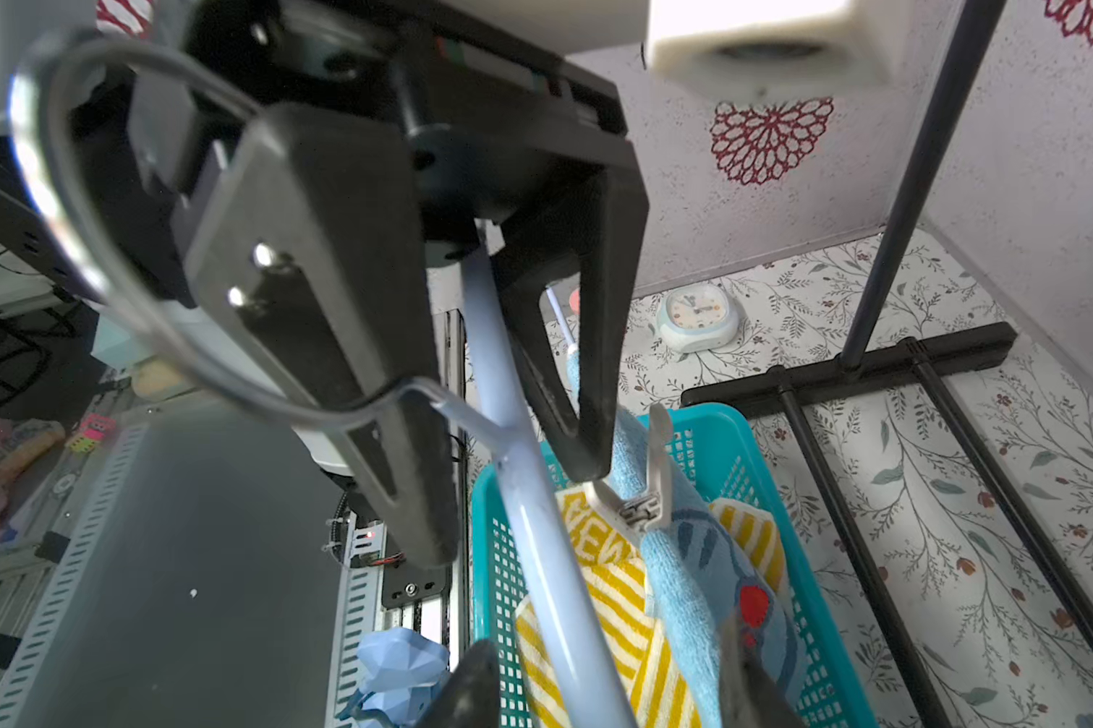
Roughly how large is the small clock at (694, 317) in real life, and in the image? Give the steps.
Physical size ~ 11.7 cm
Edge pixels: (654, 325), (741, 310)
Size in pixels = sqrt((741 - 654)**2 + (325 - 310)**2) = 88 px
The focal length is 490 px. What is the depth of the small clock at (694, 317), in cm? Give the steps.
Distance from the camera = focal length * physical size / size in pixels = 490 * 11.7 / 88 = 65.1 cm
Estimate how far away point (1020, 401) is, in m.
0.545
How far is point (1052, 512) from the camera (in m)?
0.474
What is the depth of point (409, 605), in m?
0.505
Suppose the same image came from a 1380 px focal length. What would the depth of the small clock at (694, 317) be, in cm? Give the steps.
Distance from the camera = focal length * physical size / size in pixels = 1380 * 11.7 / 88 = 183.5 cm
